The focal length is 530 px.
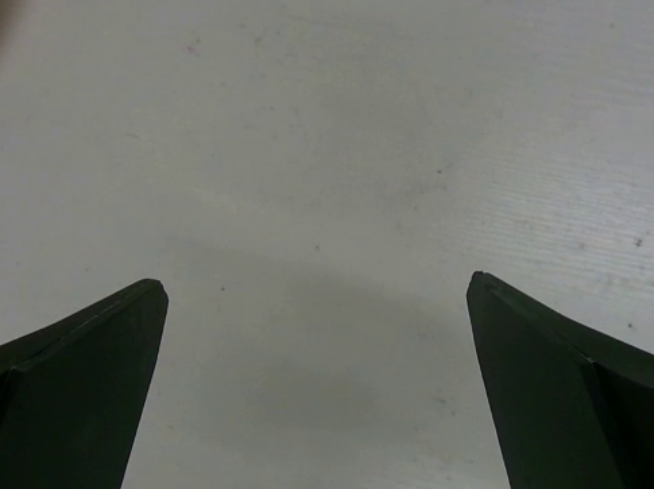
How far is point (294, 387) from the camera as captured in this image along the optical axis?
0.969 feet

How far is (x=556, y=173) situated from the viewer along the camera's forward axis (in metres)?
0.268

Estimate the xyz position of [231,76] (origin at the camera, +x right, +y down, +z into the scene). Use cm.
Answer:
(-5.8, -10.2, 31.7)

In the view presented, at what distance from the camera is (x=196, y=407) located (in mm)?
309

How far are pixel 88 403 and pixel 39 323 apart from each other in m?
0.270

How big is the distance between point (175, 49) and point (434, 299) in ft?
0.722

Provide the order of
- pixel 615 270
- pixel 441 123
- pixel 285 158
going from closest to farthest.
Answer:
1. pixel 615 270
2. pixel 441 123
3. pixel 285 158

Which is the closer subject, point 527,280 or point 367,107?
point 527,280

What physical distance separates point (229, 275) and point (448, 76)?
166 mm

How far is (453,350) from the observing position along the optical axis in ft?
0.904

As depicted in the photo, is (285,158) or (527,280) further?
(285,158)

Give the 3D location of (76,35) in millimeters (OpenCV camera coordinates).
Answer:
(-168, -140, 348)

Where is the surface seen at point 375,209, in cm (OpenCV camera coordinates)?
(2.7, -1.9, 29.0)

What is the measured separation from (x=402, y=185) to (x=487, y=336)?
166mm

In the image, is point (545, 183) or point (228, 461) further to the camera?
point (228, 461)

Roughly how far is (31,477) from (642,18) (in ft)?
1.027

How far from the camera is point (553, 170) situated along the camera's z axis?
268 millimetres

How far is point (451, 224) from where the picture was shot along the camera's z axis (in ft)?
0.917

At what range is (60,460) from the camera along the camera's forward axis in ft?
0.317

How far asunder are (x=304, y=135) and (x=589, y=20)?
16.4 cm

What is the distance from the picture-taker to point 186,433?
31.0 cm

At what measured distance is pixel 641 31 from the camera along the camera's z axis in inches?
10.30

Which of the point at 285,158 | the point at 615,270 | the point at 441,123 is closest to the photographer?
the point at 615,270
